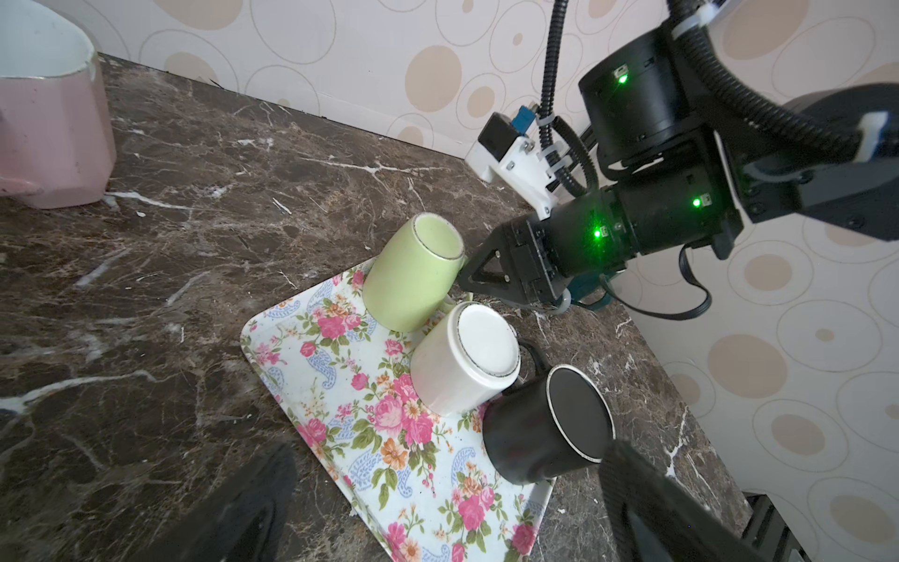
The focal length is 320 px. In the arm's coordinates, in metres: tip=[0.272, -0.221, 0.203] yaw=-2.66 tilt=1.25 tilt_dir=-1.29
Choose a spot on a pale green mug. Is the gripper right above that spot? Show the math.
Pale green mug: pixel (413, 277)
Where the gripper would land: (303, 532)
Error right in the image: about 0.034 m
Error up in the image: about 0.175 m
Image right, in the arm's axes = (cos(yaw), sin(yaw)) = (cos(-2.66), sin(-2.66)) = (-0.886, -0.463)
Image up, in the arm's axes = (-sin(yaw), cos(yaw)) = (0.463, -0.886)
Move = error right * image right + error up * image up = 0.034 * (-0.886, -0.463) + 0.175 * (0.463, -0.886) = (0.051, -0.171) m
Goal = tip + move = (0.272, -0.221) + (0.051, -0.171) = (0.323, -0.392) m
Distance to move = sqrt(0.051^2 + (-0.171)^2) = 0.178 m
Lined up (within 0.02 m)? 0.178 >= 0.02, so no
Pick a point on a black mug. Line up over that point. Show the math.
Black mug: pixel (549, 427)
Where the gripper would land: (303, 532)
Error right in the image: about 0.161 m
Error up in the image: about 0.064 m
Image right, in the arm's axes = (cos(yaw), sin(yaw)) = (cos(-2.66), sin(-2.66)) = (-0.886, -0.463)
Image up, in the arm's axes = (-sin(yaw), cos(yaw)) = (0.463, -0.886)
Move = error right * image right + error up * image up = 0.161 * (-0.886, -0.463) + 0.064 * (0.463, -0.886) = (-0.113, -0.131) m
Goal = tip + move = (0.272, -0.221) + (-0.113, -0.131) = (0.159, -0.352) m
Distance to move = sqrt((-0.113)^2 + (-0.131)^2) = 0.173 m
Already lined up (within 0.02 m)? 0.173 >= 0.02, so no
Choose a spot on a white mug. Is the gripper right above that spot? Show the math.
White mug: pixel (467, 359)
Where the gripper would land: (303, 532)
Error right in the image: about 0.086 m
Error up in the image: about 0.106 m
Image right, in the arm's axes = (cos(yaw), sin(yaw)) = (cos(-2.66), sin(-2.66)) = (-0.886, -0.463)
Image up, in the arm's axes = (-sin(yaw), cos(yaw)) = (0.463, -0.886)
Move = error right * image right + error up * image up = 0.086 * (-0.886, -0.463) + 0.106 * (0.463, -0.886) = (-0.027, -0.134) m
Goal = tip + move = (0.272, -0.221) + (-0.027, -0.134) = (0.245, -0.355) m
Distance to move = sqrt((-0.027)^2 + (-0.134)^2) = 0.137 m
Lined up (within 0.02 m)? 0.137 >= 0.02, so no
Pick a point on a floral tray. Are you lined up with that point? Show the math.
Floral tray: pixel (341, 389)
Where the gripper would land: (303, 532)
Error right in the image: about 0.004 m
Error up in the image: about 0.096 m
Image right, in the arm's axes = (cos(yaw), sin(yaw)) = (cos(-2.66), sin(-2.66)) = (-0.886, -0.463)
Image up, in the arm's axes = (-sin(yaw), cos(yaw)) = (0.463, -0.886)
Move = error right * image right + error up * image up = 0.004 * (-0.886, -0.463) + 0.096 * (0.463, -0.886) = (0.041, -0.087) m
Goal = tip + move = (0.272, -0.221) + (0.041, -0.087) = (0.313, -0.308) m
Distance to move = sqrt(0.041^2 + (-0.087)^2) = 0.096 m
Lined up (within 0.02 m)? 0.096 >= 0.02, so no
